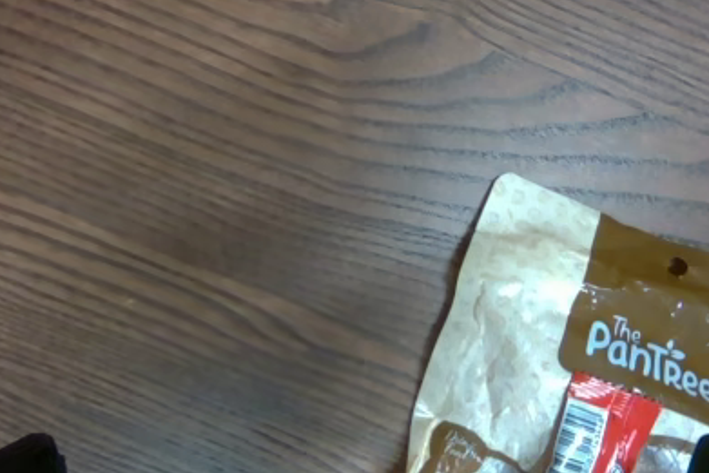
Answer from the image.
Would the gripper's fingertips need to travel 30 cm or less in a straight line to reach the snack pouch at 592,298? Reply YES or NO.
YES

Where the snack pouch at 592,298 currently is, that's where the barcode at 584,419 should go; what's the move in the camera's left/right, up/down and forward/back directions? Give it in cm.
right 0.6, then up 4.3, then forward 1.0

